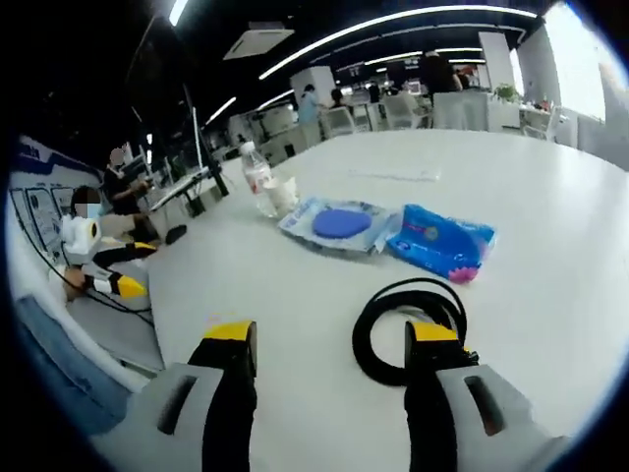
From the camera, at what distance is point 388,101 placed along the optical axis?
7.879 feet

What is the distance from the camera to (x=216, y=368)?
0.06 meters

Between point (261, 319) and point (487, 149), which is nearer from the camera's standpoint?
point (261, 319)

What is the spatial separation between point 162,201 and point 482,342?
2.844 ft

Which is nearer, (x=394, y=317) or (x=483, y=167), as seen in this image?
(x=394, y=317)

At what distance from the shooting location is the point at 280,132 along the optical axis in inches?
194.46

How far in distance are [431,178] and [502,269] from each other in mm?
285

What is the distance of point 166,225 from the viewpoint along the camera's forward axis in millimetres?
1586

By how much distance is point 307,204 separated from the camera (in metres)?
0.42

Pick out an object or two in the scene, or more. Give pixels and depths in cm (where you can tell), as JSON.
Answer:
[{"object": "blue disc", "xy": [341, 223], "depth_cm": 34.2}, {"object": "blue tissue pack", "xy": [439, 243], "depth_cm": 23.6}, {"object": "paper cup", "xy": [282, 194], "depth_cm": 39.3}, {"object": "coiled black cable", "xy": [407, 314]}]

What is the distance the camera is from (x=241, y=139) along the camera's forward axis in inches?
193.87

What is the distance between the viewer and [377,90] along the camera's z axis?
122.00 inches

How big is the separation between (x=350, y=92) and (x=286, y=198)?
3683mm

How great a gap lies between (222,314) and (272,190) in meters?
0.24

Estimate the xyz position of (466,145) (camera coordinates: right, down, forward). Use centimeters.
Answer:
(47.5, -28.6, 55.1)

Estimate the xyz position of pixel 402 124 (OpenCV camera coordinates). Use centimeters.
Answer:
(106.5, -147.7, 253.6)

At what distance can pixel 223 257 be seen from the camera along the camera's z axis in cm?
38.8
